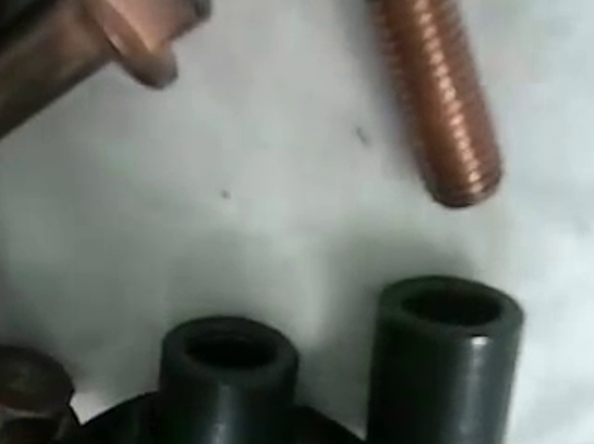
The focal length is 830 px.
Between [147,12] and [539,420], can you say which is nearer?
[147,12]

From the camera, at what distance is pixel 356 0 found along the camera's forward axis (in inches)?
3.93

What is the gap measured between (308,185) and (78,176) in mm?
30

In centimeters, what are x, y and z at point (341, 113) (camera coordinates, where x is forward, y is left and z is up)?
(10.5, -0.5, 1.3)

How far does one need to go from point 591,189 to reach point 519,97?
0.016 m

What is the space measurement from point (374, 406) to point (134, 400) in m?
0.035

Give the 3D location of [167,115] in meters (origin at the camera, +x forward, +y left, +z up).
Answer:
(0.105, 0.016, 0.013)

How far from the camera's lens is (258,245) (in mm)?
112

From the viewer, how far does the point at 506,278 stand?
0.371 feet

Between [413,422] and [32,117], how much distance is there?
0.062m

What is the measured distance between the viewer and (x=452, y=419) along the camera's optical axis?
0.343 ft

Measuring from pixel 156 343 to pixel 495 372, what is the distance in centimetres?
4.7

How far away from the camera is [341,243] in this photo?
0.366 ft

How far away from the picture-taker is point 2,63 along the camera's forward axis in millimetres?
95

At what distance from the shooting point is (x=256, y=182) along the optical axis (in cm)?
10.9

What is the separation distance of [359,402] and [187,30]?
2.32 inches

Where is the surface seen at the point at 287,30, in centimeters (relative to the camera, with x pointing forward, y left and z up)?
(10.2, 0.1, 2.3)

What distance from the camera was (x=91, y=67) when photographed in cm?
9.7

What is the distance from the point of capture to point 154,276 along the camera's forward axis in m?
0.113
